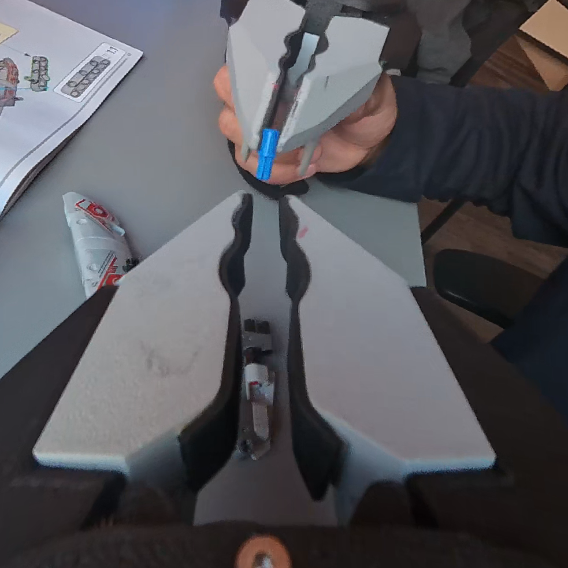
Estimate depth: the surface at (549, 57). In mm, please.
It's about 4644mm away.
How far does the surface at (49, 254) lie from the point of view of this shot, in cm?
Roughly 20.3cm from the viewpoint.
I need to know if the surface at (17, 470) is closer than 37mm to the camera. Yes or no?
no
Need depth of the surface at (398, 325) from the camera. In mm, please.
88mm from the camera.
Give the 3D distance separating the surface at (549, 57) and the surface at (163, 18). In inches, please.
approx 217.6in
